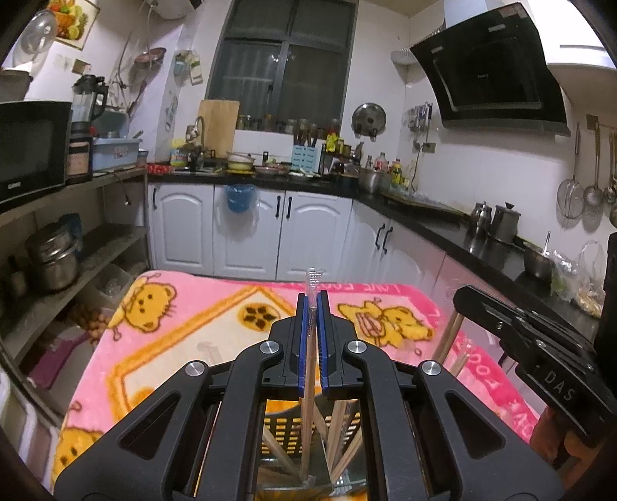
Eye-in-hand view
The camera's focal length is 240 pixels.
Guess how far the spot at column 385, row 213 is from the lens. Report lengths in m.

roughly 1.03 m

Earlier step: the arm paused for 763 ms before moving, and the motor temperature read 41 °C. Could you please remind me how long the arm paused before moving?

763 ms

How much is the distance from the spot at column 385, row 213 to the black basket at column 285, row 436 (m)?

roughly 0.98 m

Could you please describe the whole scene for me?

This is a kitchen with white cabinets, a dark countertop, a black range hood and shelves of cookware on the left. In the foreground, a black gripper is over a table with a pink cartoon-patterned cloth, where a dark basket holds several long sticks. Pans, ladles and other utensils hang on the walls.

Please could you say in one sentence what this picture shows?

A black gripper holds a thin upright utensil above a dark basket of sticks on a pink-covered table in a kitchen.

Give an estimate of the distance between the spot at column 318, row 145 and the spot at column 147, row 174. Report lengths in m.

roughly 1.26 m

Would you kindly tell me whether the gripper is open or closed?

Nearly closed, around a thin utensil

